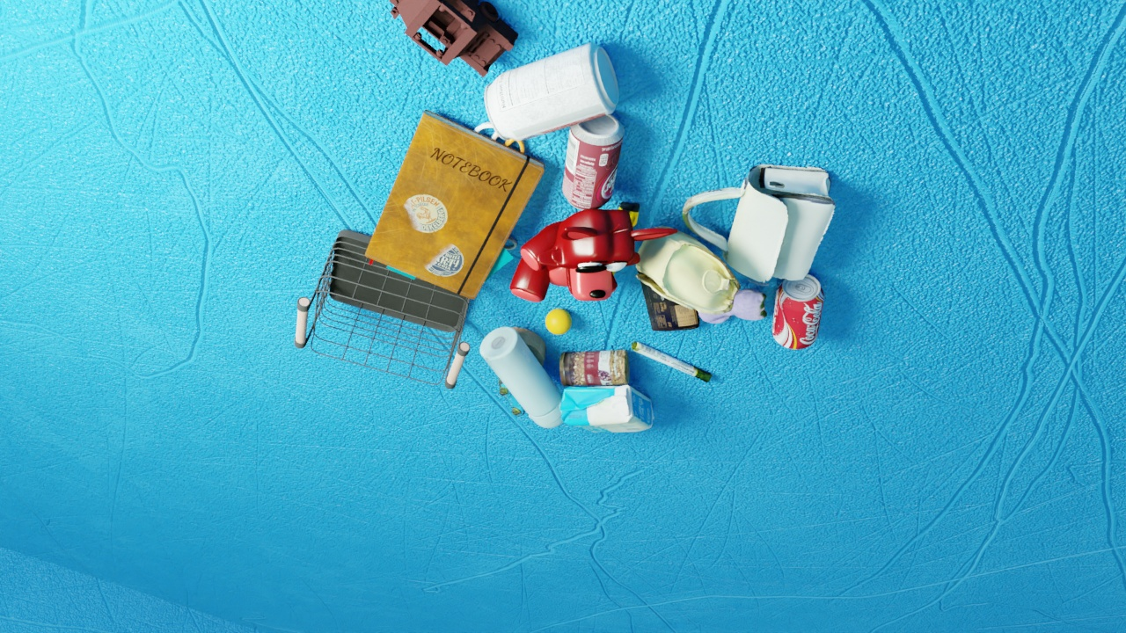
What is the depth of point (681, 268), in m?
1.008
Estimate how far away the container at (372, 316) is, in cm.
118.3
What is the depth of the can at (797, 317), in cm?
113.6
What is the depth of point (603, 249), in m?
0.967
